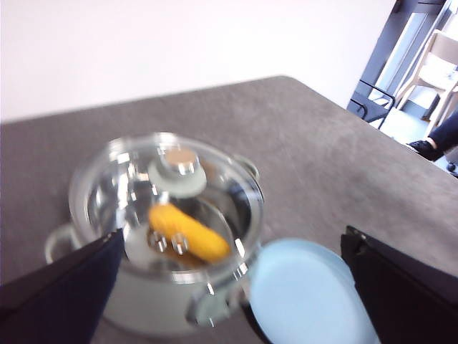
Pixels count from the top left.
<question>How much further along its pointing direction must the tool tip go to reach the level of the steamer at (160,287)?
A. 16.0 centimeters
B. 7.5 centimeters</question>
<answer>A</answer>
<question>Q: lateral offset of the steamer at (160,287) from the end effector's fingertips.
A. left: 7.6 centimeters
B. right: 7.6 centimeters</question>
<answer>A</answer>
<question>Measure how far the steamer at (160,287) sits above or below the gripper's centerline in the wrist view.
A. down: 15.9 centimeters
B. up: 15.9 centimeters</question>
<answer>A</answer>
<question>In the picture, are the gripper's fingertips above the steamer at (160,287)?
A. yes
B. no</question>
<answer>A</answer>
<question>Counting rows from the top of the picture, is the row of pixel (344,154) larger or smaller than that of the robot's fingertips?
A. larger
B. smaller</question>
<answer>B</answer>
